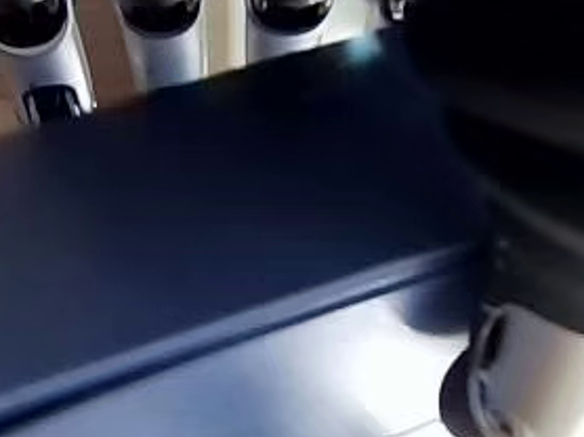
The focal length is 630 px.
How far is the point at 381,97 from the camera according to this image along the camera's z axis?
117mm

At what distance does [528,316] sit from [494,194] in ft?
0.054

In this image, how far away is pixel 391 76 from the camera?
0.386 ft

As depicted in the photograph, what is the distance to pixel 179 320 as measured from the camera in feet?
0.305

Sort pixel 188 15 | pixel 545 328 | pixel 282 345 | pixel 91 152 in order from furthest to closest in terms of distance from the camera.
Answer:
pixel 188 15, pixel 91 152, pixel 282 345, pixel 545 328

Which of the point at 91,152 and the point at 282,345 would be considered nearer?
the point at 282,345

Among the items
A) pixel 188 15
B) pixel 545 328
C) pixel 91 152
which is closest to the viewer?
pixel 545 328

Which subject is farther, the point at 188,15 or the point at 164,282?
the point at 188,15

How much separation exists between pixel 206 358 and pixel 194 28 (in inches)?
3.36

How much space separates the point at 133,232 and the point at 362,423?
5.8 cm

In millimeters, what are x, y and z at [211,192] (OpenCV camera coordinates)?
(-14, -4, 111)

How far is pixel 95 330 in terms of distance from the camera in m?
0.088

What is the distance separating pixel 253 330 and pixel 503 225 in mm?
39

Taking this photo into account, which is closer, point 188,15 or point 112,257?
point 112,257

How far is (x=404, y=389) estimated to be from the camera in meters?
0.119

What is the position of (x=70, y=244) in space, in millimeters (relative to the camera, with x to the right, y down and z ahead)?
(-38, 4, 106)

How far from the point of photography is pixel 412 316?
10.3 centimetres

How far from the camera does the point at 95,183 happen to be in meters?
0.116

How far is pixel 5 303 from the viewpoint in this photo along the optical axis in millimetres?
93

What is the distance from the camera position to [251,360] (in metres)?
0.097

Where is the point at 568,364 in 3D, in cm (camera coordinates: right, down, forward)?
(3.1, 1.7, 7.4)
